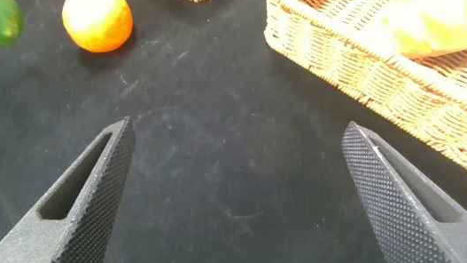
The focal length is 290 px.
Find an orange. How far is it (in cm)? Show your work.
Pixel: (97, 17)
Edge pixels: (67, 33), (127, 3)
Size in the image = sqrt((127 - 67)**2 + (33 - 3)**2) = 67 px
Physical size ~ 7.3 cm
Distance from the camera = focal length * physical size / size in the image = 290 * 7.3 / 67 = 31.6 cm
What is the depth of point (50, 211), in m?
0.083
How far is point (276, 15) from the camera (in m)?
0.264
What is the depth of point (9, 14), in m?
0.282
